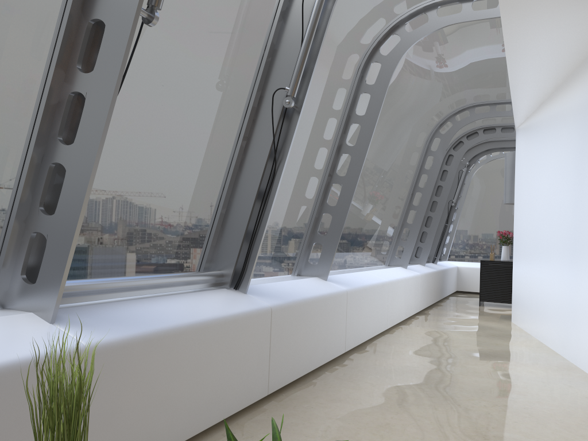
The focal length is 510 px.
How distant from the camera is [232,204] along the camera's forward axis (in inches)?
134

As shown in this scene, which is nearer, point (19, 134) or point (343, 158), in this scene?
point (19, 134)

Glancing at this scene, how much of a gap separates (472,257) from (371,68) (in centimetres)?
858

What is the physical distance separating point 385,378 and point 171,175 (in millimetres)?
2400

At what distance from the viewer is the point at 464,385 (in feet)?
13.0

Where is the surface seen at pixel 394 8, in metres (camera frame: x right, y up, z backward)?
(0.88, 1.85, -4.45)

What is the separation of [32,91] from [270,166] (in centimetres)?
165

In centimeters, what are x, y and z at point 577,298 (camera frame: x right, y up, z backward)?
(270, -74, -485)

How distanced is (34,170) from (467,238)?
11.6 meters

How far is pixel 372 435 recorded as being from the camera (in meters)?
2.85

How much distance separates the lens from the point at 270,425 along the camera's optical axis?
9.62 feet

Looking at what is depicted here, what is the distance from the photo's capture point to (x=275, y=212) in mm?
4161

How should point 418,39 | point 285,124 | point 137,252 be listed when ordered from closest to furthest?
point 137,252, point 285,124, point 418,39

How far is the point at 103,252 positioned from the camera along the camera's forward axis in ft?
8.59

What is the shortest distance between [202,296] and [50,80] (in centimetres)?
151

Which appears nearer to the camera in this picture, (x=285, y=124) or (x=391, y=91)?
(x=285, y=124)

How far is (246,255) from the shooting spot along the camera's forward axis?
11.2ft

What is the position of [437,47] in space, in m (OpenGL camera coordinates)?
(1.55, 1.86, -5.47)

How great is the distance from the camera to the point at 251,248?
3428 millimetres

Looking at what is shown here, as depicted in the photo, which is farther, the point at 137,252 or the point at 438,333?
the point at 438,333

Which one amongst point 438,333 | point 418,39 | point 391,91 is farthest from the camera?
point 438,333

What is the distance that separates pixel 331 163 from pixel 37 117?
309cm

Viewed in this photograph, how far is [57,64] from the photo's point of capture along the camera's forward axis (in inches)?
79.7
